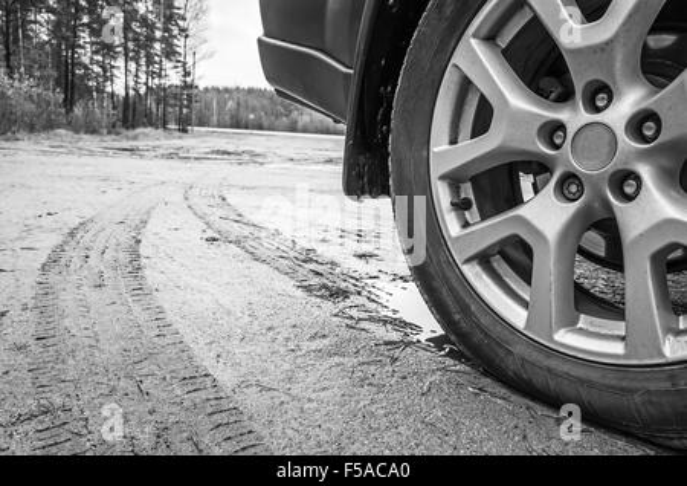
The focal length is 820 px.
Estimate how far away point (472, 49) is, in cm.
110.3
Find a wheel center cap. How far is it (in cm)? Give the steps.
Pixel: (594, 147)
Edge pixels: (582, 168), (608, 127)
Size in the image = sqrt((608 - 582)^2 + (168 - 127)^2) = 49 px
True size: about 6.0 cm
Depth = focal length * true size / size in the image = 820 * 6.0 / 49 = 100.4 cm
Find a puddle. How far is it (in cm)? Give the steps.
Pixel: (408, 306)
Edge pixels: (374, 281), (440, 335)
Size in the image = sqrt((440 - 374)^2 + (335 - 281)^2) = 85 px
True size: about 15.5 cm
Depth = focal length * true size / size in the image = 820 * 15.5 / 85 = 149.5 cm
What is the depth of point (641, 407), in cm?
93.9
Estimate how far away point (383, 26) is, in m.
1.195
